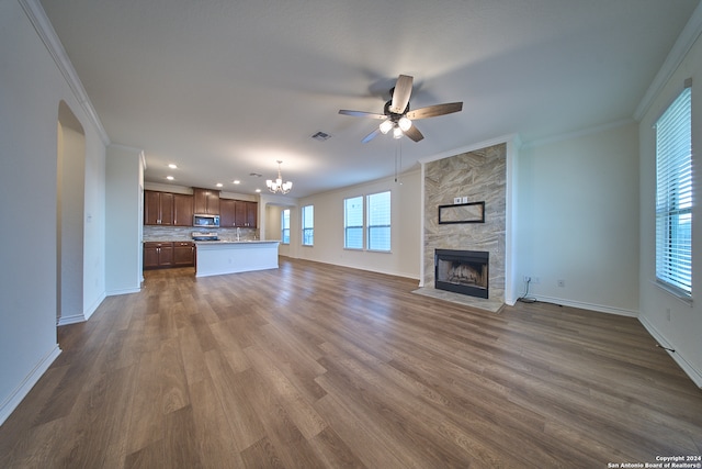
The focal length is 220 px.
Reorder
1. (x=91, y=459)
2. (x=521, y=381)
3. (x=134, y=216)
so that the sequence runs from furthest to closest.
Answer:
1. (x=134, y=216)
2. (x=521, y=381)
3. (x=91, y=459)

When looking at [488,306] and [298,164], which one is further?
[298,164]

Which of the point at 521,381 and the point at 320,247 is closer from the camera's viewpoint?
the point at 521,381

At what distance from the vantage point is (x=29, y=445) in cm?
112

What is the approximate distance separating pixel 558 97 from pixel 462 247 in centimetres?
235

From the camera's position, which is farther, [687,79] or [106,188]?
[106,188]

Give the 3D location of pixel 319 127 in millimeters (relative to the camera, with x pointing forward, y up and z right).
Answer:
(3160, 1529, -449)

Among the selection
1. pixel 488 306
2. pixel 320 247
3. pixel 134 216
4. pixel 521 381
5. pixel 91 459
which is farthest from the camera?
pixel 320 247

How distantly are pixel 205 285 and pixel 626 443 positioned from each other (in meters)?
5.75

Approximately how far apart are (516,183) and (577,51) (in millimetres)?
1999

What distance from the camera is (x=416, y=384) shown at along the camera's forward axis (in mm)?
1639

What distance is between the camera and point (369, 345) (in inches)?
86.4

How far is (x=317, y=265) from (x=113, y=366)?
227 inches

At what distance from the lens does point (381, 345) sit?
2197 mm

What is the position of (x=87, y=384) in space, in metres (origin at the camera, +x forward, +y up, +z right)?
(1.59, -1.09, -1.91)

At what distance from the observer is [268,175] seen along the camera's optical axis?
19.0 ft

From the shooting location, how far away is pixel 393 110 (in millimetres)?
2238

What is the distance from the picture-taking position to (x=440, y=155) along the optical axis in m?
4.25

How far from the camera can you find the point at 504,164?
11.5ft

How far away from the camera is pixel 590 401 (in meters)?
1.49

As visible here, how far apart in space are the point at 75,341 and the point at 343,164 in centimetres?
452

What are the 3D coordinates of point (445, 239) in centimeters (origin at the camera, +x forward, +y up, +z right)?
(418, -10, 180)

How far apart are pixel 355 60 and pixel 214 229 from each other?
773cm
